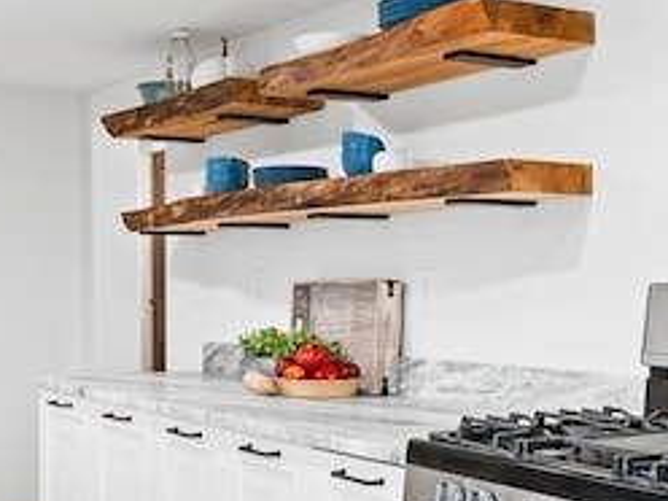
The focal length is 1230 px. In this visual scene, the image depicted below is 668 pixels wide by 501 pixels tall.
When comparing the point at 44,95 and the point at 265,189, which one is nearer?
the point at 265,189

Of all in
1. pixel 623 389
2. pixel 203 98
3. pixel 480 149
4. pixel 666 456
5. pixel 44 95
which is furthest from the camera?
pixel 44 95

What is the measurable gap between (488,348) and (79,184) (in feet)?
9.97

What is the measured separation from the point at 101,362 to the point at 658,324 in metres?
3.37

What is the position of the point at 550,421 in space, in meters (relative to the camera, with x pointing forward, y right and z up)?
(2.45, 0.44, -0.34)

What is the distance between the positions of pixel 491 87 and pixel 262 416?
3.50 feet

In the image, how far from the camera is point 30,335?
221 inches

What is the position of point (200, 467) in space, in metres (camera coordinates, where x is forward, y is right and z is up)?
(3.15, -0.34, -0.56)

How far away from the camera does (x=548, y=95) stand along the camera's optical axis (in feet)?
10.1

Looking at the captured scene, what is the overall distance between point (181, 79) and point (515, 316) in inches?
66.9

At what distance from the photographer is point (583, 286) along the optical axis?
2.92 metres

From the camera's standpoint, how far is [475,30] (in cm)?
271

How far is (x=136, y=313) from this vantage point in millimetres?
5255

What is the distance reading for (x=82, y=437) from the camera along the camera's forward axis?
3874mm

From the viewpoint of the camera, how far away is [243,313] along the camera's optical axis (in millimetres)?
4374

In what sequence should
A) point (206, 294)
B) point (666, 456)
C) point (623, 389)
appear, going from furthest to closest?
point (206, 294) > point (623, 389) > point (666, 456)

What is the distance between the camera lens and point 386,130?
363 centimetres

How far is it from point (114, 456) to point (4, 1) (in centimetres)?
145

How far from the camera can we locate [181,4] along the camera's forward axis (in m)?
3.88

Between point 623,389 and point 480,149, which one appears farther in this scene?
point 480,149

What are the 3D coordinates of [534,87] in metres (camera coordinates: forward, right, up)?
(3.11, 0.51, 0.41)

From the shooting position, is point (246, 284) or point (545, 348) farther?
point (246, 284)

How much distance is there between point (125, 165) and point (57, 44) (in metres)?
0.89
